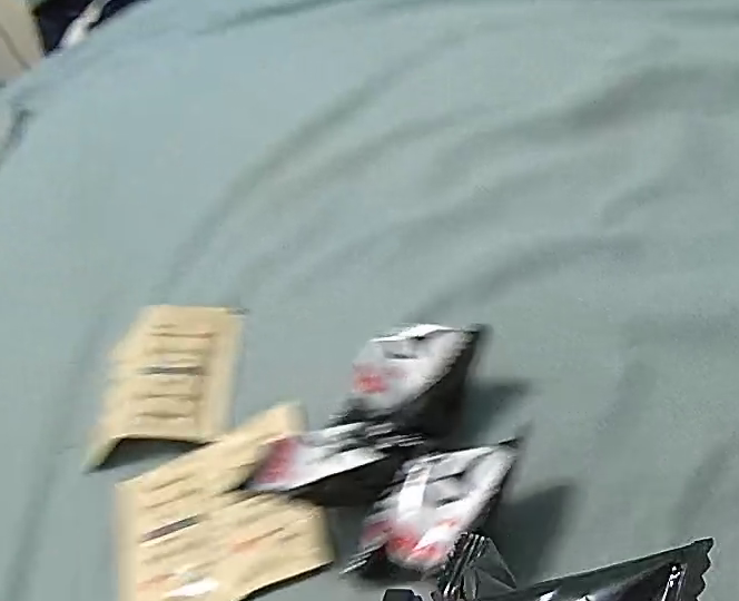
[INFO] the point at x=50, y=433 camera depth: 33.9 cm
[INFO] d(the point at x=180, y=543, the point at x=169, y=169): 30.1 cm
[INFO] the point at x=709, y=406 range from camera: 20.5 cm
[INFO] closer one (the point at x=459, y=351, the point at x=202, y=143): the point at x=459, y=351
[INFO] the point at x=180, y=543 range from camera: 25.3 cm
[INFO] distance camera to the point at x=122, y=45: 81.1 cm
